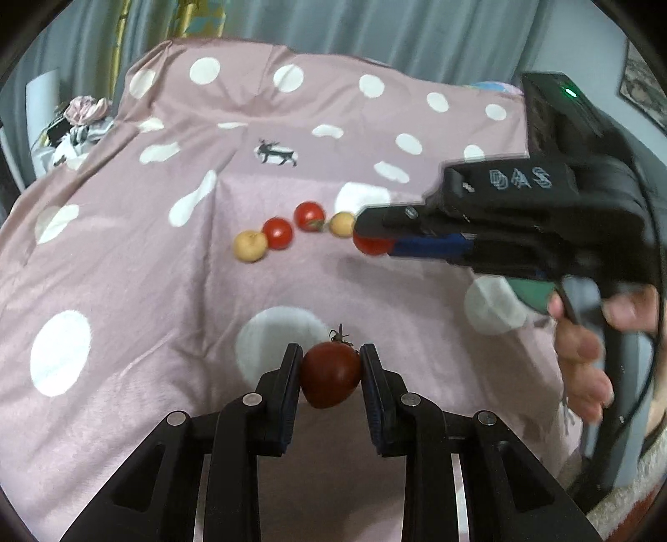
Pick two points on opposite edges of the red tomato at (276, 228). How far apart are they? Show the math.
Actual span ~ 2.7 cm
Endpoints: (272, 218), (285, 248)
Span in pixels = sqrt((285 - 272)**2 + (248 - 218)**2) = 33 px
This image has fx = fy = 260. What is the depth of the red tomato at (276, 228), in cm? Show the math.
Depth = focal length * actual span / span in pixels = 260 * 2.7 / 33 = 21.3 cm
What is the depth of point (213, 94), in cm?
38.2
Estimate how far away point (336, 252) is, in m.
0.23
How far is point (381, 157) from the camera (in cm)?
43.0
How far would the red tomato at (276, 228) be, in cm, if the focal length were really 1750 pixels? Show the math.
Depth = focal length * actual span / span in pixels = 1750 * 2.7 / 33 = 143.2 cm
